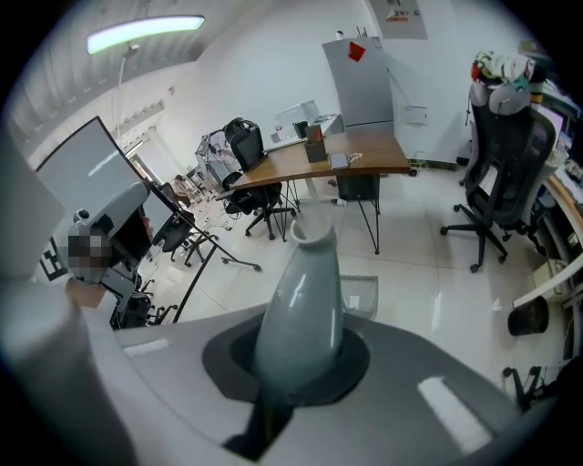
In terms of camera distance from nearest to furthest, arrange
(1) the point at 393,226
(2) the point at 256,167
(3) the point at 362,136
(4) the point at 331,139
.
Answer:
1. (3) the point at 362,136
2. (4) the point at 331,139
3. (2) the point at 256,167
4. (1) the point at 393,226

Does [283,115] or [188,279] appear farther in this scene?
[188,279]

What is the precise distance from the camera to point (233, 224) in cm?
196.4

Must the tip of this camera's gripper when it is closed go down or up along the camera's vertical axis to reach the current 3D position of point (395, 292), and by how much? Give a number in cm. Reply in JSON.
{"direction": "down", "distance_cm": 34.9}

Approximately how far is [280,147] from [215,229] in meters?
1.659

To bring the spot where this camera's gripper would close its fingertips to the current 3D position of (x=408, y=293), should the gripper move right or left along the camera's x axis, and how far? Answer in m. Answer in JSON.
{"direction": "right", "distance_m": 0.786}

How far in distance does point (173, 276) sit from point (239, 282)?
1.446 meters

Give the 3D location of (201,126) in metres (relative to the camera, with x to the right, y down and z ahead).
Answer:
(-1.924, -2.264, 2.159)

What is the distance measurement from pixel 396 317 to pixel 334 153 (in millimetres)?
1042

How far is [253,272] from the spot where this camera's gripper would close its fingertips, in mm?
1269

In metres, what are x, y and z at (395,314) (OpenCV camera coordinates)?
(0.657, 0.516, 0.674)

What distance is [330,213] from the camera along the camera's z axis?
143.6 centimetres

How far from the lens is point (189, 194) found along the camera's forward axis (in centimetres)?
343.1

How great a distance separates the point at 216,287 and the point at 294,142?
1600 millimetres

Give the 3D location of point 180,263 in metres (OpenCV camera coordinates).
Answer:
(-1.819, 0.493, 1.851)

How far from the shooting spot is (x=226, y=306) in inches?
44.40

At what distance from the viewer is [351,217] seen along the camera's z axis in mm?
1305

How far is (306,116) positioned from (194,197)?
12.729ft

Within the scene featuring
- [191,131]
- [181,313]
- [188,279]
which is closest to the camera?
[181,313]

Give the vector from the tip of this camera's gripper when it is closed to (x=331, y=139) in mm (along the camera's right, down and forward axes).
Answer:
(270, -690, 702)

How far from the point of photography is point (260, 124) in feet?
6.266

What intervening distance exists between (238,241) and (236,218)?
524mm

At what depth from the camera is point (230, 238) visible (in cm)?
175.7

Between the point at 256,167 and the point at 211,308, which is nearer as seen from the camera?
the point at 256,167

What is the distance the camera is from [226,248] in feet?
5.473

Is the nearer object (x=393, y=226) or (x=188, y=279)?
(x=393, y=226)

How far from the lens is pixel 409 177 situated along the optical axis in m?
1.352
